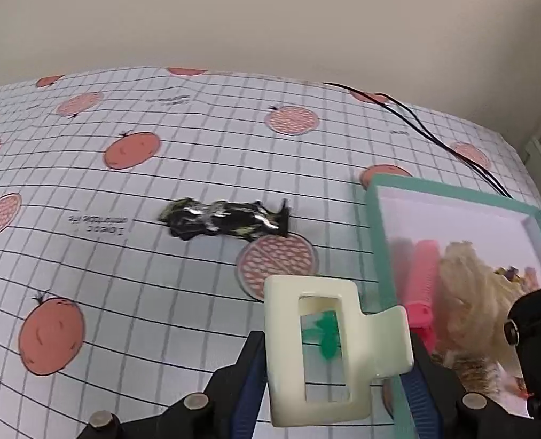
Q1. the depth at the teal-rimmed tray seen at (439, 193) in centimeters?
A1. 30.3 cm

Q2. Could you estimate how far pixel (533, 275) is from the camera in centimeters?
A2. 20.5 cm

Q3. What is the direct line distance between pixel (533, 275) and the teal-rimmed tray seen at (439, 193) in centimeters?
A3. 13.0 cm

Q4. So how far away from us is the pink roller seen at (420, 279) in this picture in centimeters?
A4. 21.5 cm

